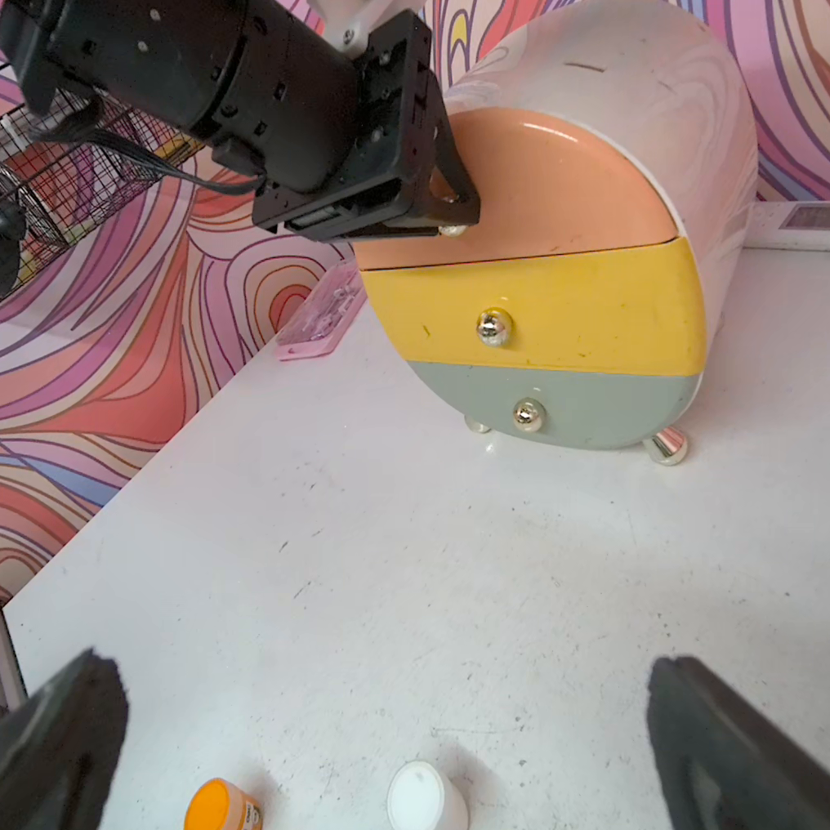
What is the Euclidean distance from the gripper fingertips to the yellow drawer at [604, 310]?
26 centimeters.
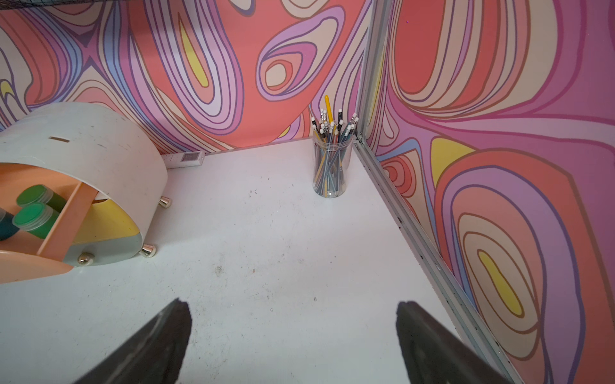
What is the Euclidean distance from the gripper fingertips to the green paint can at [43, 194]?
40 centimeters.
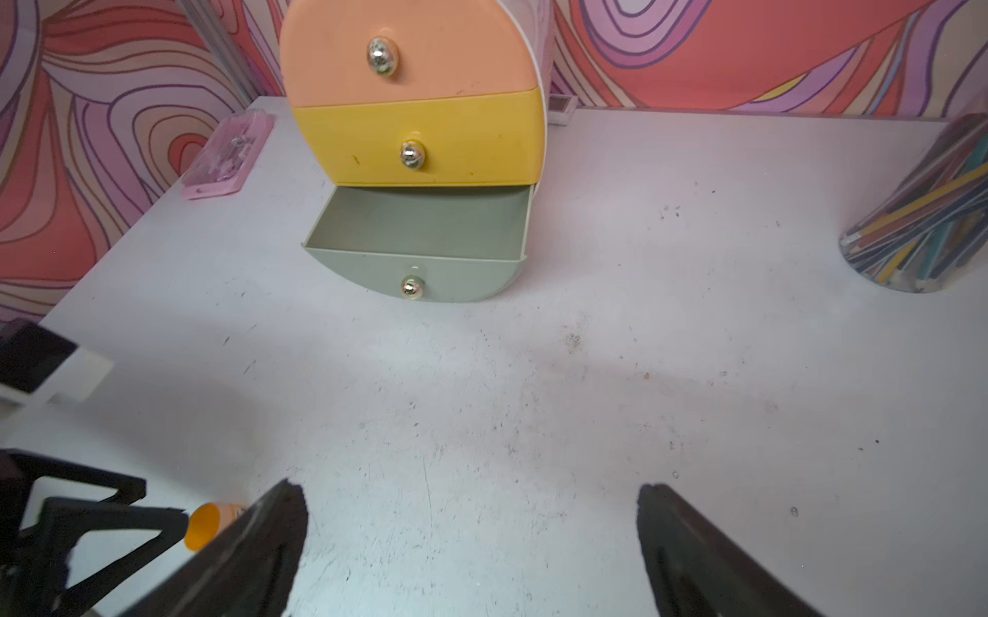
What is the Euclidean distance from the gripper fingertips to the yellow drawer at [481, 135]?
29 centimeters.
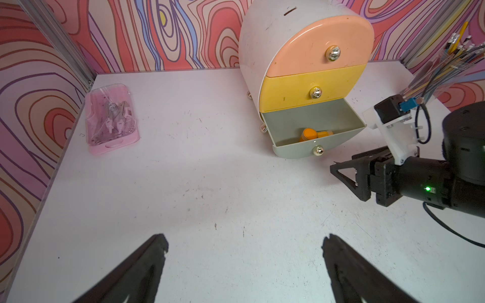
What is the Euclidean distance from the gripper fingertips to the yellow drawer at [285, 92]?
28 centimeters.
